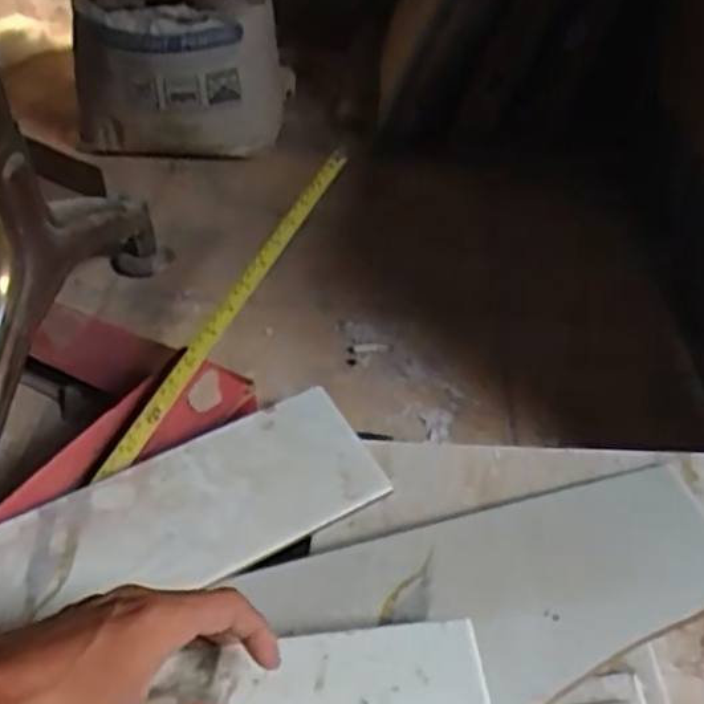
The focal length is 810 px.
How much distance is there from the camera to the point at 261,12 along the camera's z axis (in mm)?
912

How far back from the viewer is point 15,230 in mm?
551

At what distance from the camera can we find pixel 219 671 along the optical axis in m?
0.413

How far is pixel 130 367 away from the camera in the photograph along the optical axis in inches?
26.53

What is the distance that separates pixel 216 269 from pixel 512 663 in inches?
21.11

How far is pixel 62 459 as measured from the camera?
559 millimetres

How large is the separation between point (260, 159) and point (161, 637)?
73.7 cm

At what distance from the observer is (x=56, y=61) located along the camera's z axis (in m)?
1.233

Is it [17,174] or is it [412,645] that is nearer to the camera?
[412,645]

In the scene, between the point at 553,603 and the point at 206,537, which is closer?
the point at 553,603

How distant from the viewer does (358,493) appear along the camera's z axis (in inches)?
20.97

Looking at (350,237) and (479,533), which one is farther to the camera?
(350,237)

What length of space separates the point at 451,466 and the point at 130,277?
1.466 ft

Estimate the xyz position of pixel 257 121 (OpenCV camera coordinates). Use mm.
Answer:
(-115, -281, 973)

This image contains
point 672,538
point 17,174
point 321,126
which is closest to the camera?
point 672,538

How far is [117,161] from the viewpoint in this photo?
993 millimetres

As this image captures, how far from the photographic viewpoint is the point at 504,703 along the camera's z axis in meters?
0.415

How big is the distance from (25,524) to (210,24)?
59.2cm

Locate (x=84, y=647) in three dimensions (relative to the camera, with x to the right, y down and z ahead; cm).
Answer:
(-10.6, 11.7, 32.5)

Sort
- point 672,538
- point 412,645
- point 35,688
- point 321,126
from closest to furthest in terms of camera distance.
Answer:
point 35,688, point 412,645, point 672,538, point 321,126

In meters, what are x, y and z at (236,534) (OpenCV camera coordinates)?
(-0.071, 0.113, 0.505)

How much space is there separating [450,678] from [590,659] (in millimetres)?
79

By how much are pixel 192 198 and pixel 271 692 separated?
2.293ft
